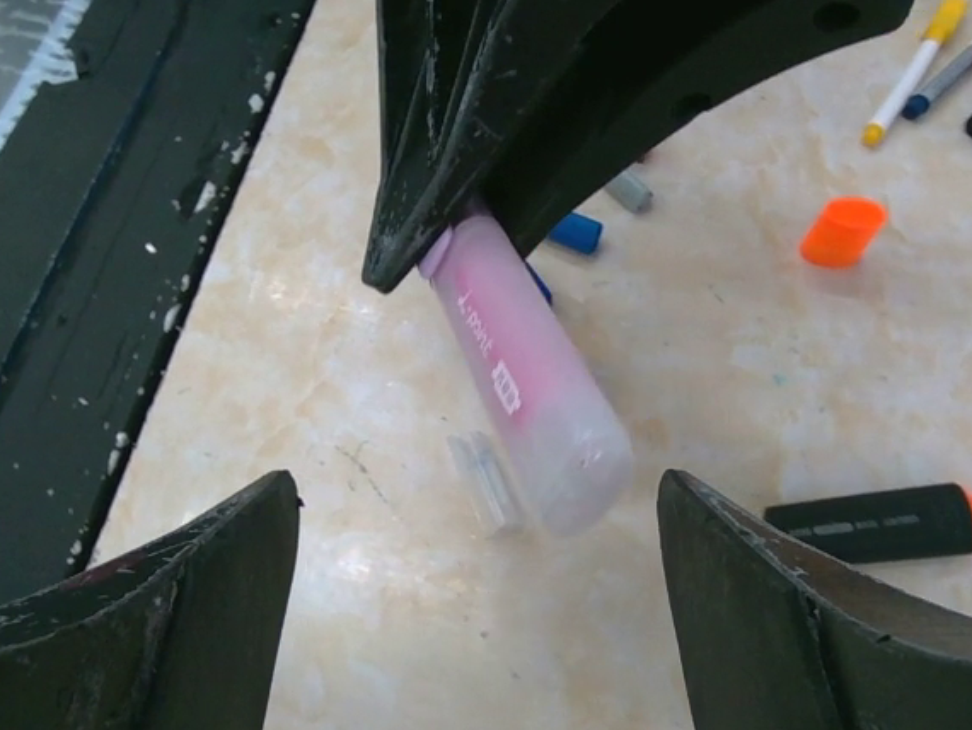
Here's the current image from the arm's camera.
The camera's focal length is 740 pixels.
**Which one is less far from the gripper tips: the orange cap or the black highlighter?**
the black highlighter

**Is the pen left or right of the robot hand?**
right

